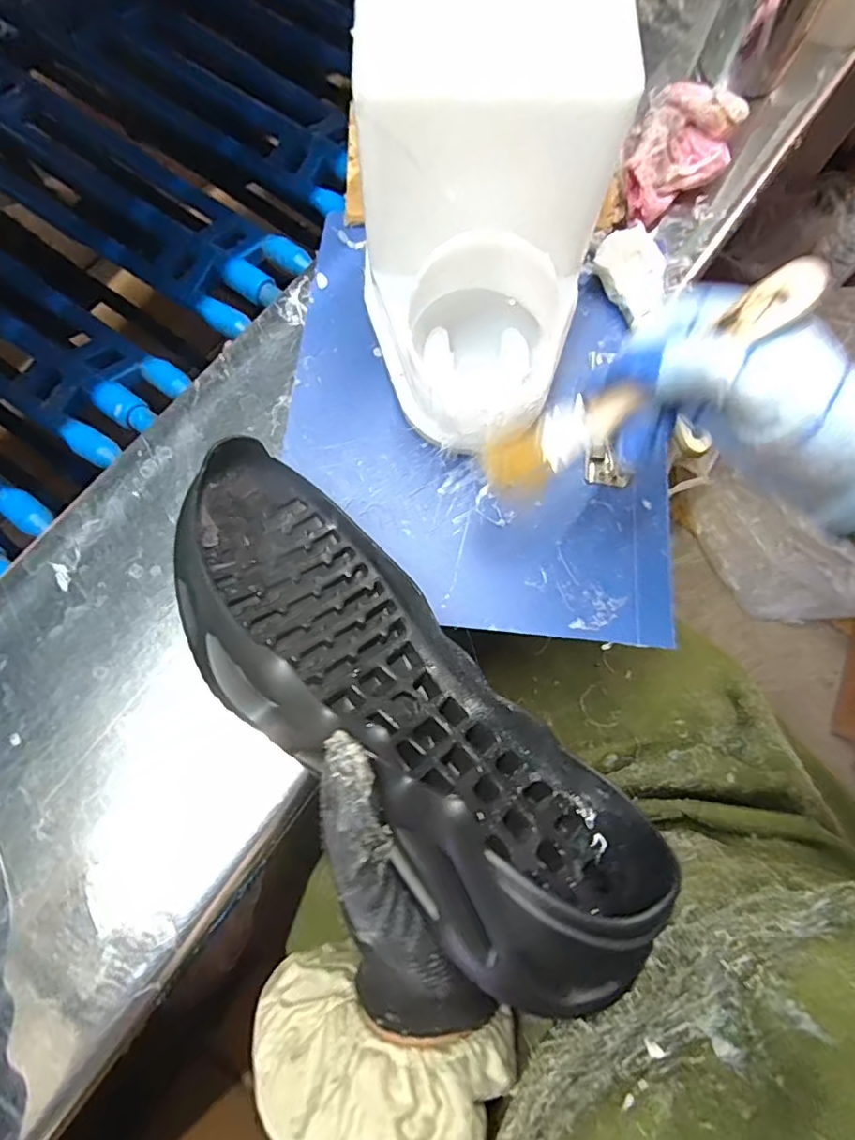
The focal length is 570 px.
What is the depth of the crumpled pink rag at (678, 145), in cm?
42.4
